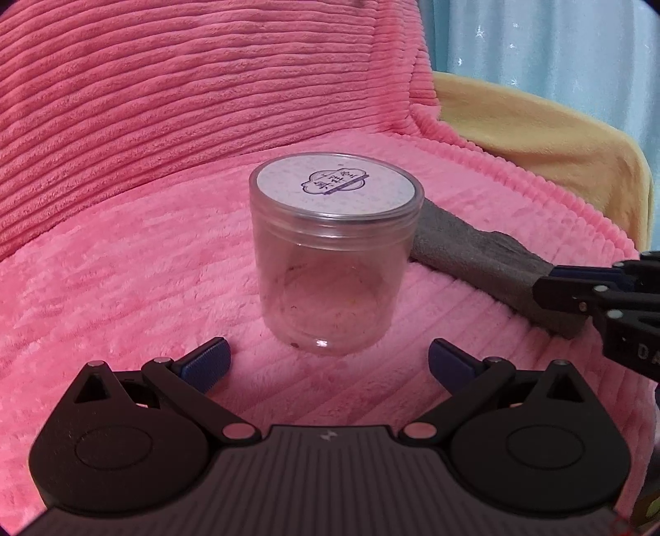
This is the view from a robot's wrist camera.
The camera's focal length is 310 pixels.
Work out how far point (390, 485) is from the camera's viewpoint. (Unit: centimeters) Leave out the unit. 4.6
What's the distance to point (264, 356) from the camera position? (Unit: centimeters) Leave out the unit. 16.8
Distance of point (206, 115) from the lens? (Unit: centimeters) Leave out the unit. 32.0
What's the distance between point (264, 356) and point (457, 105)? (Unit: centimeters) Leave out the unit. 60.0
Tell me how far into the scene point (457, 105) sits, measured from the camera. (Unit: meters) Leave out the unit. 0.522
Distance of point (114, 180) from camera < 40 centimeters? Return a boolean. true
